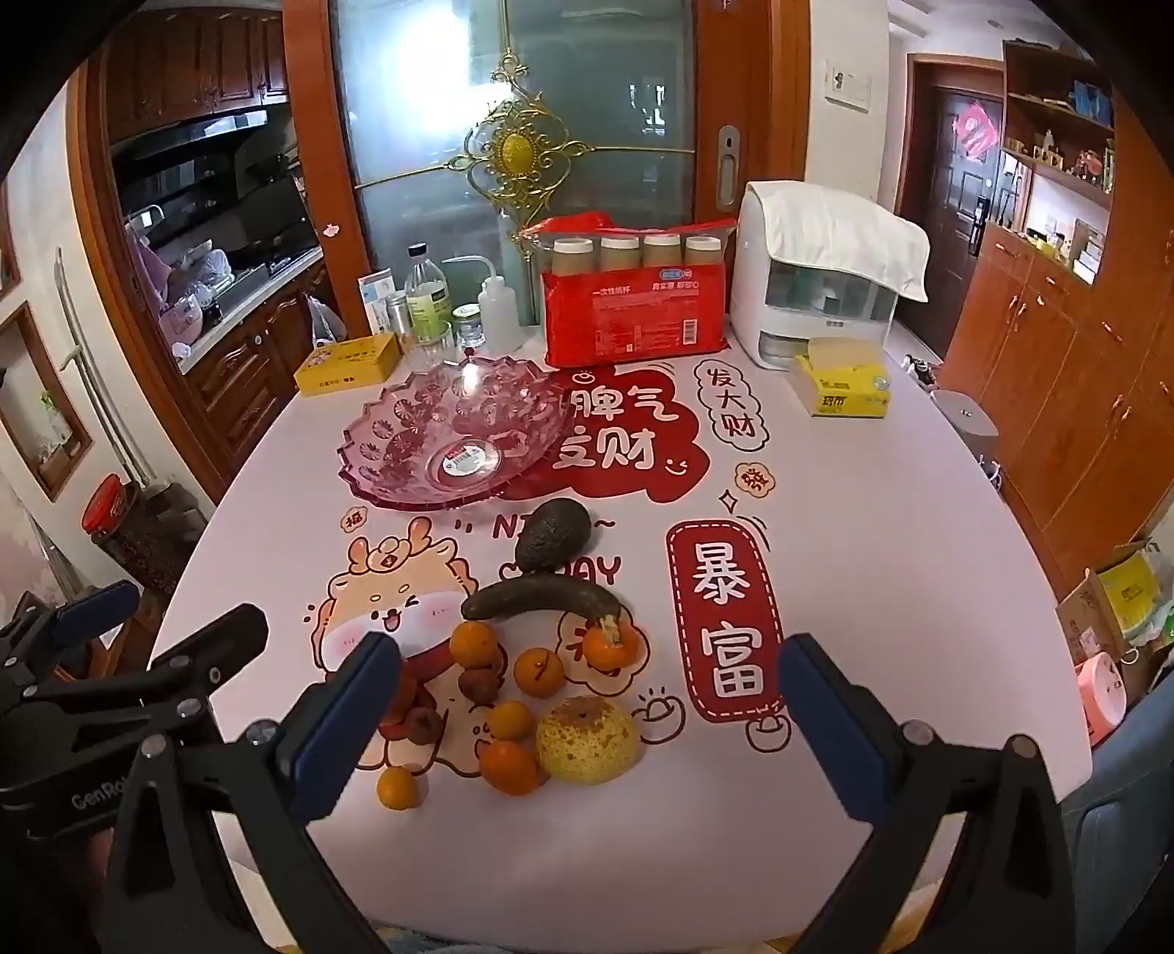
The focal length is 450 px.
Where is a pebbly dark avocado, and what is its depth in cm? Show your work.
Pixel: (556, 531)
Opposite edges: (520, 568), (583, 506)
Apparent size = √((583 − 520)² + (568 − 506)²) = 88 px
Actual size ≈ 8.0 cm
Distance = focal length × actual size ÷ apparent size = 450 × 8.0 ÷ 88 = 40.9 cm
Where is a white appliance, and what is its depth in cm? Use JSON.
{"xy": [825, 263], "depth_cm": 47.9}
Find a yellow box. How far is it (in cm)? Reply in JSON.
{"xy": [360, 362], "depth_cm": 64.7}
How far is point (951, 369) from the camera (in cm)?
161.1
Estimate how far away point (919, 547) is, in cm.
41.6
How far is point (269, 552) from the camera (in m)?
0.445
